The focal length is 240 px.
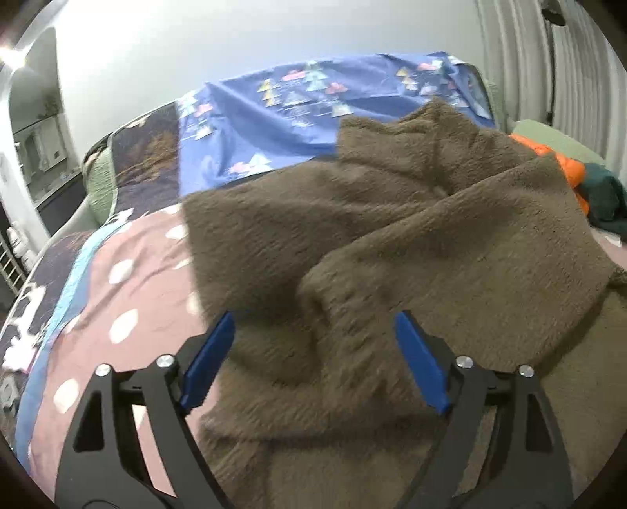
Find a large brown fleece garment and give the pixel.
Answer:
[392, 235]

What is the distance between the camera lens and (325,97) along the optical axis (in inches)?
32.52

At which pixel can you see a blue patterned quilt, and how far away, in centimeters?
(314, 118), 84.5 centimeters

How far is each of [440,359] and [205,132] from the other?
40.79 inches

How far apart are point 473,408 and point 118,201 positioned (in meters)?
1.315

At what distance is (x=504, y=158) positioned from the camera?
22.6 cm

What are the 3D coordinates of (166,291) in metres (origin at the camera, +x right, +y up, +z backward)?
(-0.239, -0.067, -0.334)

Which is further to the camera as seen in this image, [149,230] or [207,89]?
[207,89]

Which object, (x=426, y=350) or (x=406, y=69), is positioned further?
(x=406, y=69)

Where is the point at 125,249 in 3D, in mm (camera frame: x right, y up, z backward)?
(-455, 1, -451)

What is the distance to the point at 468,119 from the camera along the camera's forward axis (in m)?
0.245

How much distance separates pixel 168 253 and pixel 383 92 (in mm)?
957

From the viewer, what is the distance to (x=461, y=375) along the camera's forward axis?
6.0cm

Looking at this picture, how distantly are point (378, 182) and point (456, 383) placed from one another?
0.210 m

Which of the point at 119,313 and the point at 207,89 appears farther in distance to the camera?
the point at 207,89

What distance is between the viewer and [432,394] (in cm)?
6.5

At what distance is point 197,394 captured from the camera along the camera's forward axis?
0.206 ft

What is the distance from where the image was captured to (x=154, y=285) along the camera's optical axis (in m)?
0.357

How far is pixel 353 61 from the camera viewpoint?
785mm
